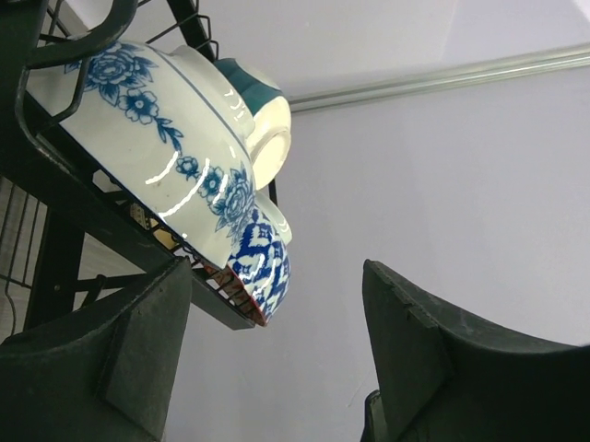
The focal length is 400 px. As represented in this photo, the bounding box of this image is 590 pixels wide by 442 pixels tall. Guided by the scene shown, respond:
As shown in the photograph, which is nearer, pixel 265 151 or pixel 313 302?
pixel 265 151

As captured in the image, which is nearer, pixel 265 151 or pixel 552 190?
pixel 265 151

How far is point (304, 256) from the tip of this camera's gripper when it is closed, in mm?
603

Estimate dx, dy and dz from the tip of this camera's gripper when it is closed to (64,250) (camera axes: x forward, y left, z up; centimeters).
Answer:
(24.8, 22.8, -1.2)

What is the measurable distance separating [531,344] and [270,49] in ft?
2.336

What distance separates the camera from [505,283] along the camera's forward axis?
0.693m

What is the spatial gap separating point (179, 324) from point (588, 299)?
0.757 m

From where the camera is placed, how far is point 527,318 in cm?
67.2

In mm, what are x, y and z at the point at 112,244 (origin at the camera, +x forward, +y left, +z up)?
(159, 74, -10)

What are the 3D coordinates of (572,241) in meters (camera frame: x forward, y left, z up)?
(0.700, -0.479, -0.036)

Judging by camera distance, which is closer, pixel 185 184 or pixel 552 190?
pixel 185 184

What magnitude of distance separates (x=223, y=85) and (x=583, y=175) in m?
0.789

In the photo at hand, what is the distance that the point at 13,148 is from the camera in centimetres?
10.3

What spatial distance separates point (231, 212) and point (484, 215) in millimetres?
685

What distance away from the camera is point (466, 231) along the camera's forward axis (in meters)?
0.728

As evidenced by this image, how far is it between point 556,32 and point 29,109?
2.890 ft

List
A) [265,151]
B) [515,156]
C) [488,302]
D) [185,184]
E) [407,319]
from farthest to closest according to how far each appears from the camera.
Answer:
[515,156], [488,302], [265,151], [185,184], [407,319]

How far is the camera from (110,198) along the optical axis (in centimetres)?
13.5

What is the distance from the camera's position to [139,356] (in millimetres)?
95

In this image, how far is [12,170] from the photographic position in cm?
11.0

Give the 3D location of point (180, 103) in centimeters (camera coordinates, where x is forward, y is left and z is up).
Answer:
(13.6, 4.0, 4.0)

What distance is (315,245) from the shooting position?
754mm

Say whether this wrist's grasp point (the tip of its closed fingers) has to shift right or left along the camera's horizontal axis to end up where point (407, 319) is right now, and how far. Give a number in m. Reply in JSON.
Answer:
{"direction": "right", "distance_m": 0.034}

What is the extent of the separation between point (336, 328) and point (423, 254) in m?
0.206

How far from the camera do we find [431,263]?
2.355 ft

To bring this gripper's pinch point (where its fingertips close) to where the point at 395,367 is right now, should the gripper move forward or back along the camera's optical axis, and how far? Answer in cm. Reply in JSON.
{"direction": "back", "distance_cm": 4.3}

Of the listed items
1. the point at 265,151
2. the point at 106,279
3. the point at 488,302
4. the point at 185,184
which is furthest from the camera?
the point at 488,302
